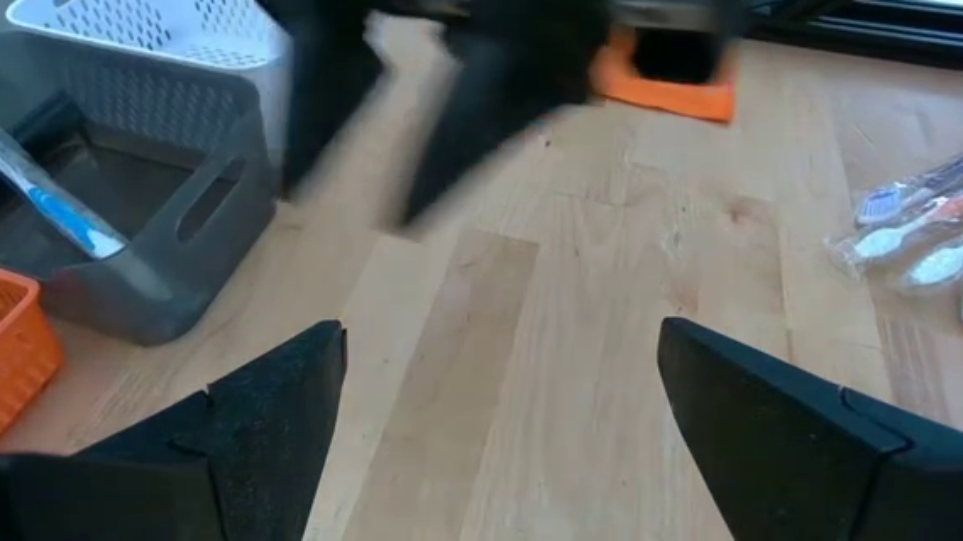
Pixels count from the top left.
1. Looking at this photo's reflection in a mirror, which side of the picture is the grey bin near (141,127) on, right or left?
1) right 2) left
1
2. For someone looking through this camera's viewfinder, is the grey bin near (141,127) on their left or right?
1) left 2) right
1
